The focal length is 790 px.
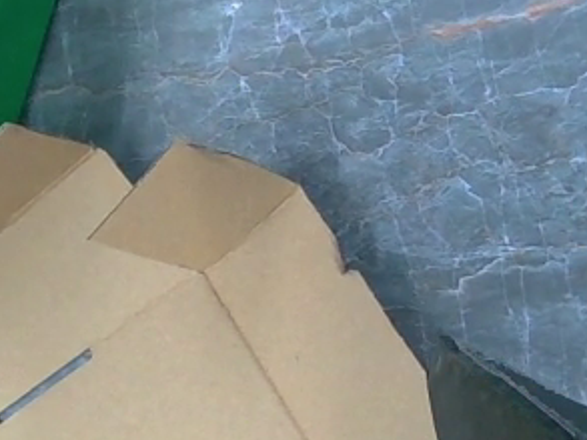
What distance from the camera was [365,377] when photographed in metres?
0.30

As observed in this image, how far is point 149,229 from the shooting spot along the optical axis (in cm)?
27.7

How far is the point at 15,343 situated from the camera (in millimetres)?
339

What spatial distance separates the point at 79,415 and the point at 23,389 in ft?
0.10

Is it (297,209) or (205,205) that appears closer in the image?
(205,205)

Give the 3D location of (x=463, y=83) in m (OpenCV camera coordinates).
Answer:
(0.062, -0.050, 0.299)

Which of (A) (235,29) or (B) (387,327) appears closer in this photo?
(B) (387,327)

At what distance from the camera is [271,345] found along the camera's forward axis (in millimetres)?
307

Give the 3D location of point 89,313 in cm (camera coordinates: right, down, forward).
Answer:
(-8.8, 4.0, 33.1)

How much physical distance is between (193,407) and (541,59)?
0.613 feet

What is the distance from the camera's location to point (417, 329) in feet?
0.96

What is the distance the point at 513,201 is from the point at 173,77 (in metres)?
0.15

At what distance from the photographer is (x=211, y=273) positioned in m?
0.32

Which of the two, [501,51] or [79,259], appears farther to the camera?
[79,259]

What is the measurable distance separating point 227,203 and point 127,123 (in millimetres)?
77

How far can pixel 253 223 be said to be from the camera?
0.31 metres

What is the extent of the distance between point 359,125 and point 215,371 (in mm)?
113

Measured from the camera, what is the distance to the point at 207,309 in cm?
31.6

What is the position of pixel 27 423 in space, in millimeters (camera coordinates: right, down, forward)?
(-118, 90, 333)

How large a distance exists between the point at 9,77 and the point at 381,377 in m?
0.20

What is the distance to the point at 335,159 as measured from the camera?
12.16 inches
